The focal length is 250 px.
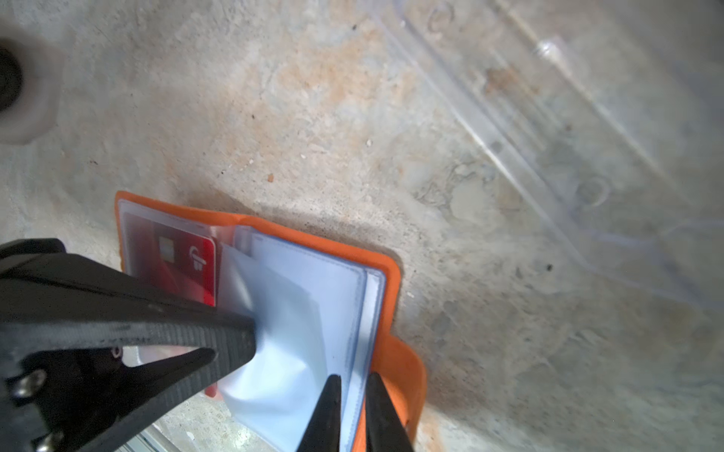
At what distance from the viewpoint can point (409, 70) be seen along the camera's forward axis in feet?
0.27

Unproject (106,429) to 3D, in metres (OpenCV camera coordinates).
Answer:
(-0.083, 0.059, 0.086)

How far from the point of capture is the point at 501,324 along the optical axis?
8.5 centimetres

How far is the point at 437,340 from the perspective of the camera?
0.312ft

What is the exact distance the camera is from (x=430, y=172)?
85 millimetres

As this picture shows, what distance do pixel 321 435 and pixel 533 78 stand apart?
0.10 m

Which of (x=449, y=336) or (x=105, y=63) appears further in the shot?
(x=105, y=63)

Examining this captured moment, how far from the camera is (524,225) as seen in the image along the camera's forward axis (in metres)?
0.08

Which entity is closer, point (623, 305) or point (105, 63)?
point (623, 305)

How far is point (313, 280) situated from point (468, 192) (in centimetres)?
6.6

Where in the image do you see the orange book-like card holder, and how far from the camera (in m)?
[393, 281], 0.096 m

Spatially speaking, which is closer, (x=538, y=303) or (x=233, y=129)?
(x=538, y=303)

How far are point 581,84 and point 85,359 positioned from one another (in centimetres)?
18.0

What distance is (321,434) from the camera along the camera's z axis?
0.07 meters

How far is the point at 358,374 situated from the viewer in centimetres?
10.4

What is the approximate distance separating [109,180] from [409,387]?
209 mm

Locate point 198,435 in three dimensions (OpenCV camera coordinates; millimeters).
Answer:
(-108, 129, 182)

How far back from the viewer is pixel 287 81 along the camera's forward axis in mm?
99
